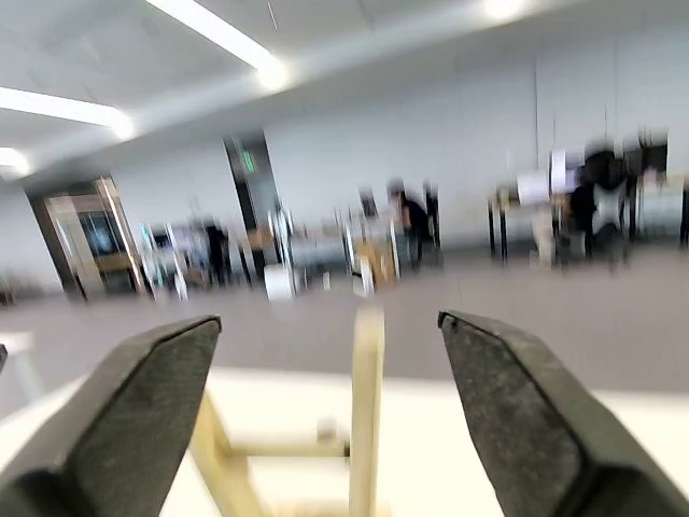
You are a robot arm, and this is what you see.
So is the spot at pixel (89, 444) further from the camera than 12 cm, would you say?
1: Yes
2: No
2: No
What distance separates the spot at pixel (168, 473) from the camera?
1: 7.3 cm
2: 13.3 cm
1: 7.3 cm
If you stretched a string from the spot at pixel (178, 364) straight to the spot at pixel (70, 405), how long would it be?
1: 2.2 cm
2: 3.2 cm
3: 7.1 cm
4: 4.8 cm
1: 2.2 cm
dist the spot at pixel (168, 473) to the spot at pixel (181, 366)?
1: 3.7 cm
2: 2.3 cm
2: 2.3 cm
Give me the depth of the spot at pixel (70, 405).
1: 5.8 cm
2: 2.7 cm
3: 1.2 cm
1: 5.8 cm
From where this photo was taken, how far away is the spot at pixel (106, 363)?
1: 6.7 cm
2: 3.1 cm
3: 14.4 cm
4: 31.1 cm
1: 6.7 cm
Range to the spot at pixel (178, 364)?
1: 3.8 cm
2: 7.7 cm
2: 7.7 cm
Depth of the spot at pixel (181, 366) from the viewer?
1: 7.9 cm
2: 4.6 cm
1: 7.9 cm
